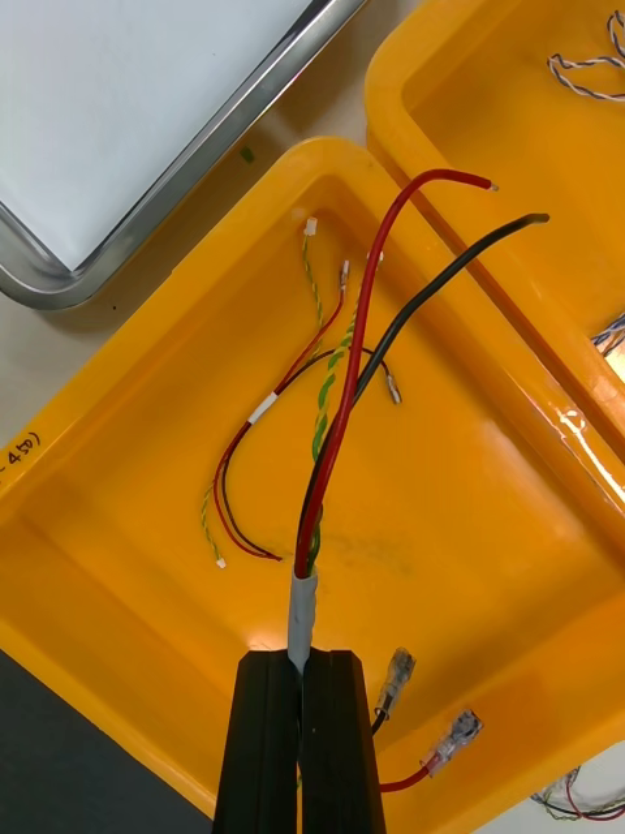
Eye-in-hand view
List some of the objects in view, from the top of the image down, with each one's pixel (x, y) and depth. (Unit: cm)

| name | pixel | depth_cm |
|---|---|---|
| yellow plastic tray | [464, 84] | 25.5 |
| metal tray | [30, 274] | 27.1 |
| yellow plastic tray | [474, 524] | 32.0 |

